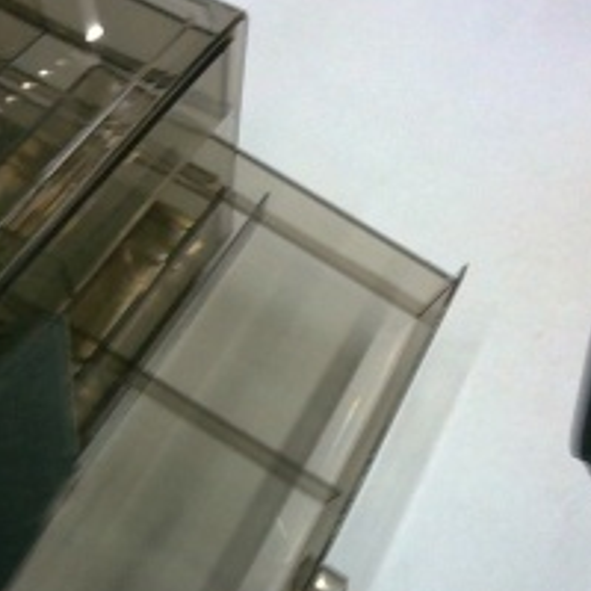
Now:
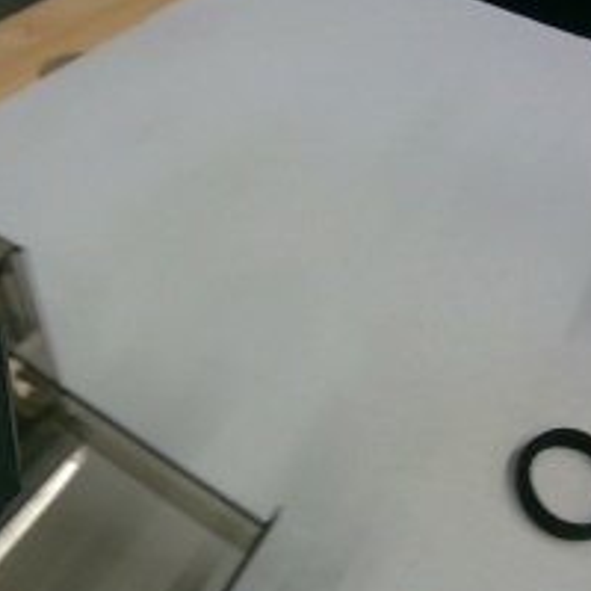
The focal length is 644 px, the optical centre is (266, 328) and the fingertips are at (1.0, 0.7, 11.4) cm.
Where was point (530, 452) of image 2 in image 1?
out of view
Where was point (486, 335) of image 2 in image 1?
[587, 138]
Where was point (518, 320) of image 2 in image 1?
out of view
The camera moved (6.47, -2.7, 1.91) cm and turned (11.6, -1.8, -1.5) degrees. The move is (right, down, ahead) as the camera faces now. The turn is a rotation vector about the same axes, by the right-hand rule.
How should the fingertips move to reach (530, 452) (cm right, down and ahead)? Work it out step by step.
Match in image 1: out of view, so can't triangulate
Depth ≈ 25.4 cm
Right of the camera = (x − centre x) × depth ÷ focal length = (530 − 266) × 25.4 ÷ 644 = 10.4 cm
Down from the camera = (y − centre y) × depth ÷ focal length = (452 − 328) × 25.4 ÷ 644 = 4.9 cm
From the fingertips = (right, down, depth) − fingertips = (10.4, 4.9, 25.4) − (1.0, 0.7, 11.4) = (9.4, 4.2, 14.0) cm
Is that point where the fingertips would close? no
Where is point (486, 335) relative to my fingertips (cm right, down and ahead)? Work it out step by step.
Match in image 1: (587, 138)
Lens distortion: small
Corrected for the turn = (587, 138) rotated by (-11.6, 1.8, 1.5) degrees = (603, 280)
Disparity in x = 603 − 486 = 117 px
Pixels from centre = 603 − 266 = 337 px
Depth = (focal length × move right − pixels from centre × move ahead) ÷ disparity = (644 × 6.47 − 337 × 1.91) ÷ 117 = (4166.68 − 643.67) ÷ 117 = 3523.01 ÷ 117 = 30.1 cm
Right of the camera = (x − centre x) × depth ÷ focal length = (486 − 266) × 30.1 ÷ 644 = 10.3 cm
Down from the camera = (y − centre y) × depth ÷ focal length = (335 − 328) × 30.1 ÷ 644 = 0.3 cm
From the fingertips = (right, down, depth) − fingertips = (10.3, 0.3, 30.1) − (1.0, 0.7, 11.4) = (9.3, -0.4, 18.7) cm
Is that point where the fingertips would close? no
